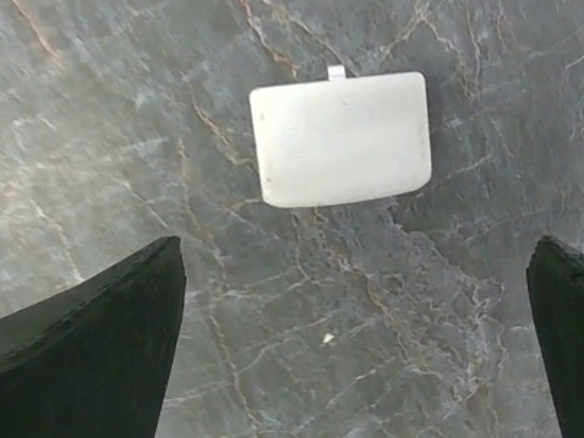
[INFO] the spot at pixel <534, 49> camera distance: 17.3cm
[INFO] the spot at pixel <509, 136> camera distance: 18.2cm
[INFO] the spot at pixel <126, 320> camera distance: 11.7cm
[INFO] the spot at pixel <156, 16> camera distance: 16.4cm
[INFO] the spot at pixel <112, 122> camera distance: 17.4cm
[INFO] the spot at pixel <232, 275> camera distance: 19.2cm
